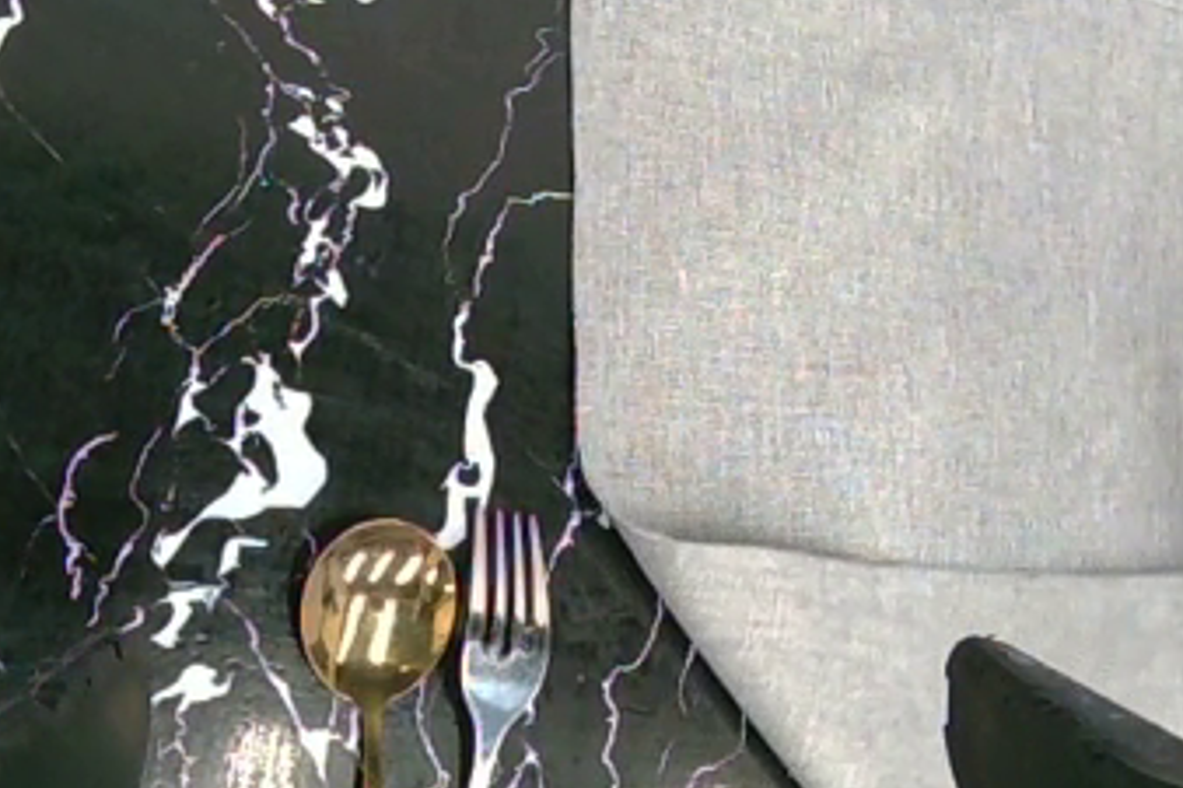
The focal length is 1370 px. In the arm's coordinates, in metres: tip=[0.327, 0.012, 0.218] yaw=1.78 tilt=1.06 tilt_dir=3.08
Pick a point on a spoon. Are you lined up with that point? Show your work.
Spoon: pixel (383, 586)
Going straight down, the gripper lands at: (193, 659)
Gap right in the picture ≈ 0.041 m
Gap up in the picture ≈ 0.019 m
Picture right, in the arm's axes = (cos(yaw), sin(yaw)) = (cos(1.78), sin(1.78)) = (-0.208, 0.978)
Picture up, in the arm's axes = (-sin(yaw), cos(yaw)) = (-0.978, -0.208)
Move = gap right · picture right + gap up · picture up = 0.041 · (-0.208, 0.978) + 0.019 · (-0.978, -0.208) = (-0.027, 0.036) m
Target = tip + move = (0.327, 0.012) + (-0.027, 0.036) = (0.300, 0.048) m
Length of the move = √((-0.027)² + 0.036²) = 0.045 m
Lined up (within 0.02 m)? 0.045 ≥ 0.02, so no
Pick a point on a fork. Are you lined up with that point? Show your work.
Fork: pixel (509, 604)
Going straight down, the gripper lands at: (193, 659)
Gap right in the picture ≈ 0.081 m
Gap up in the picture ≈ 0.016 m
Picture right, in the arm's axes = (cos(yaw), sin(yaw)) = (cos(1.78), sin(1.78)) = (-0.208, 0.978)
Picture up, in the arm's axes = (-sin(yaw), cos(yaw)) = (-0.978, -0.208)
Move = gap right · picture right + gap up · picture up = 0.081 · (-0.208, 0.978) + 0.016 · (-0.978, -0.208) = (-0.032, 0.076) m
Target = tip + move = (0.327, 0.012) + (-0.032, 0.076) = (0.295, 0.088) m
Length of the move = √((-0.032)² + 0.076²) = 0.082 m
Lined up (within 0.02 m)? 0.082 ≥ 0.02, so no
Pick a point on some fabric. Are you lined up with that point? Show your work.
Fabric: pixel (1100, 316)
Going straight down, the gripper lands at: (193, 659)
Gap right in the picture ≈ 0.305 m
Gap up in the picture ≈ 0.124 m
Picture right, in the arm's axes = (cos(yaw), sin(yaw)) = (cos(1.78), sin(1.78)) = (-0.208, 0.978)
Picture up, in the arm's axes = (-sin(yaw), cos(yaw)) = (-0.978, -0.208)
Move = gap right · picture right + gap up · picture up = 0.305 · (-0.208, 0.978) + 0.124 · (-0.978, -0.208) = (-0.185, 0.272) m
Target = tip + move = (0.327, 0.012) + (-0.185, 0.272) = (0.142, 0.284) m
Length of the move = √((-0.185)² + 0.272²) = 0.329 m
Lined up (within 0.02 m)? 0.329 ≥ 0.02, so no
